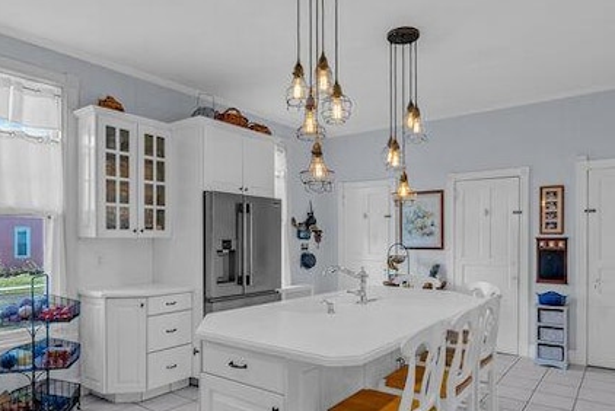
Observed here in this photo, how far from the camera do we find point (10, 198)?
3432 millimetres

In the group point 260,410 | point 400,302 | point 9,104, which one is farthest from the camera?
point 9,104

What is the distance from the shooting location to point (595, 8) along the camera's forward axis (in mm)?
2937

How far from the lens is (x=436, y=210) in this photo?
5.43m

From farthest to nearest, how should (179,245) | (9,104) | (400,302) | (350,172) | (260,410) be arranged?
(350,172), (179,245), (9,104), (400,302), (260,410)

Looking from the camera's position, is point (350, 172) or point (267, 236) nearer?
point (267, 236)

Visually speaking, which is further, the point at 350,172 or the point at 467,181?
the point at 350,172

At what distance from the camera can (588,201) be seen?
4448 mm

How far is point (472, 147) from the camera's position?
17.1 ft

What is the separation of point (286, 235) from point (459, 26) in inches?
132

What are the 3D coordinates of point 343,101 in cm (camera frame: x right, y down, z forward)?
(20, -56, 244)

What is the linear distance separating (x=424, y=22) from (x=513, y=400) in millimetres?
3059

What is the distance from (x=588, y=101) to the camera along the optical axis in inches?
177

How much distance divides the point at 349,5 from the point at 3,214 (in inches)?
116

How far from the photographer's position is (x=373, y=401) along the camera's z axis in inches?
77.6

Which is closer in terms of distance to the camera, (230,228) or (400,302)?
(400,302)

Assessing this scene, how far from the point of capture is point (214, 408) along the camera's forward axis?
199cm

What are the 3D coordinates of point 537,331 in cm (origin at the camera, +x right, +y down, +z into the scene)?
(244, 134, 452)

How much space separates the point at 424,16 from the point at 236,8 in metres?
1.28

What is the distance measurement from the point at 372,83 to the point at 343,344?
3235mm

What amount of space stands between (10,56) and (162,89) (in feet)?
4.30

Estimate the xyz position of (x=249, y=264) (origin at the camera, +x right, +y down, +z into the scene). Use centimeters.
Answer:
(-55, 58, 430)

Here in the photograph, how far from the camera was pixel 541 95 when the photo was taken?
469cm
